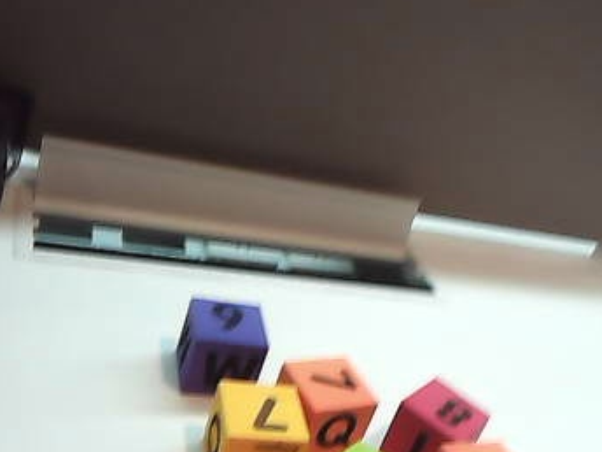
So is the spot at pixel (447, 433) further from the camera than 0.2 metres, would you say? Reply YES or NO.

YES

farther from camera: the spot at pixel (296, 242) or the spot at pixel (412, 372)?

the spot at pixel (296, 242)

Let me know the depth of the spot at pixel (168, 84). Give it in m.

about 0.741 metres

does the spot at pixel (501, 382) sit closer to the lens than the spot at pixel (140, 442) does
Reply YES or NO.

NO

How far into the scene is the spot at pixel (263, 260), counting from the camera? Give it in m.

about 0.753 metres

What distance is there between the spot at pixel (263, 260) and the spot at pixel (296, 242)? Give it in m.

about 0.058 metres

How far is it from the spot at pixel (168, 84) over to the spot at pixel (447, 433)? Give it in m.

about 0.406 metres

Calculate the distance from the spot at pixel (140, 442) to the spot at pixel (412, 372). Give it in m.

about 0.244 metres

